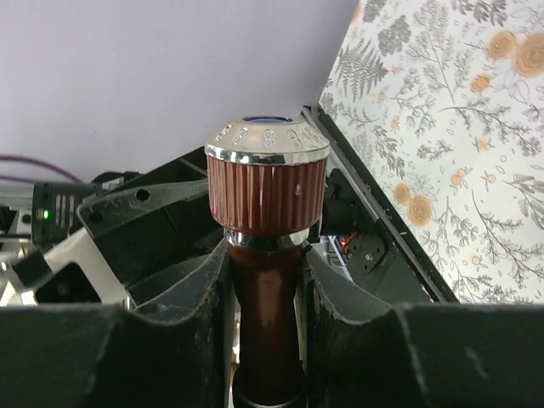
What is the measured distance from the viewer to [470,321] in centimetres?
3.3

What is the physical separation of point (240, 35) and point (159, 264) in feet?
1.728

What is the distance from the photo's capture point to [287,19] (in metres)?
0.622

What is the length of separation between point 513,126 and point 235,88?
0.508m

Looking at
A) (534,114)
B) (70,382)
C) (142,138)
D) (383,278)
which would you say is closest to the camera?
(70,382)

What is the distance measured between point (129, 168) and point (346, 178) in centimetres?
48.8

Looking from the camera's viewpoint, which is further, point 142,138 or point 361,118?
point 142,138

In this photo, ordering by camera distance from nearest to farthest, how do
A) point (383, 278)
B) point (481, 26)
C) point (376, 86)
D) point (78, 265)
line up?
point (78, 265) < point (481, 26) < point (383, 278) < point (376, 86)

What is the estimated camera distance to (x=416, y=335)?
3.3 centimetres

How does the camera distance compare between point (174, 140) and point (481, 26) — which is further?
point (174, 140)

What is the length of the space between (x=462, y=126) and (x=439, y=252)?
0.495 feet

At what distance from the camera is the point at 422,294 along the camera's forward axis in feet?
1.388

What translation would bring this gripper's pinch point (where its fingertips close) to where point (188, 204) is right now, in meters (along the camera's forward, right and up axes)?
(0.098, -0.059, 0.018)

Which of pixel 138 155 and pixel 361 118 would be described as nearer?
pixel 361 118

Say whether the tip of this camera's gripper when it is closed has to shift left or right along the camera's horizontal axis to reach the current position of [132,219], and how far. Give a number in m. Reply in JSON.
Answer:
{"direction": "left", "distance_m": 0.088}

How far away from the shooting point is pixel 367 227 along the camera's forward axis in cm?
52.2

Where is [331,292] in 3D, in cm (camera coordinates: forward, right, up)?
(8.5, 1.6, -2.2)

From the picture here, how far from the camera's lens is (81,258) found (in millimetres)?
227

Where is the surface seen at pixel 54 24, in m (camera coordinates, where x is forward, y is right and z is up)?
(0.535, -0.350, 0.294)

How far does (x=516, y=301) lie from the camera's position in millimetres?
319

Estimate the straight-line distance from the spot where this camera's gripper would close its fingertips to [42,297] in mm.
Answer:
150

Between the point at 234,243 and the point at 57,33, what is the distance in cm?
62.8

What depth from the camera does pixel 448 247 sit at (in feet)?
1.288

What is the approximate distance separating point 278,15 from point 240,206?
24.68 inches

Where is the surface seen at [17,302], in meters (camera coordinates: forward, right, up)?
(0.195, -0.150, -0.057)

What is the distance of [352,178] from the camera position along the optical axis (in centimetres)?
57.6

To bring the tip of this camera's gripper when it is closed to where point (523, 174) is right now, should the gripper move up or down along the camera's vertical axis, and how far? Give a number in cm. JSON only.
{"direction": "up", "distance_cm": 4.7}
